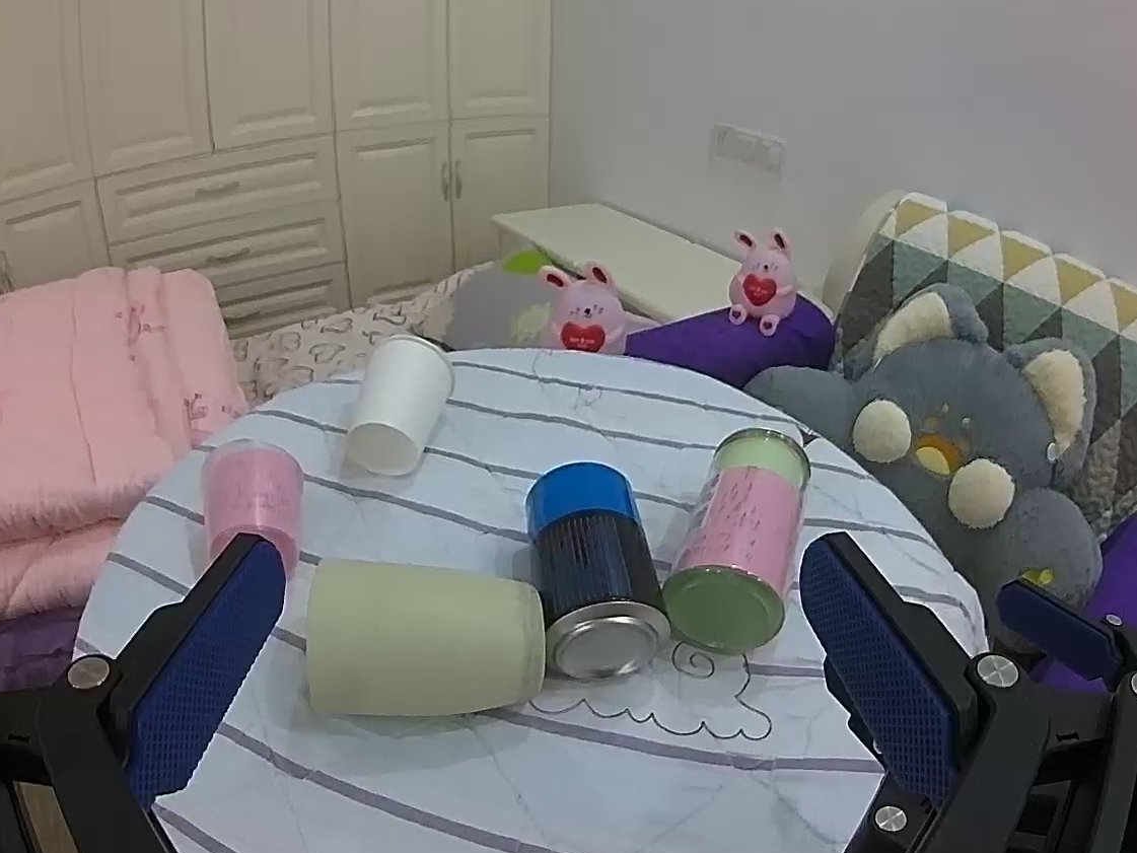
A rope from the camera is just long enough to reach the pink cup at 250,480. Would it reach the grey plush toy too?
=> no
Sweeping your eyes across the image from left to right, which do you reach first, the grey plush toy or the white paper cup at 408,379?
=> the white paper cup
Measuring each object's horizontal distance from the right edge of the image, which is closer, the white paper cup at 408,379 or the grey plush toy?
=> the grey plush toy
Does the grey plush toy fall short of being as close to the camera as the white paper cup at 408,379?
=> yes
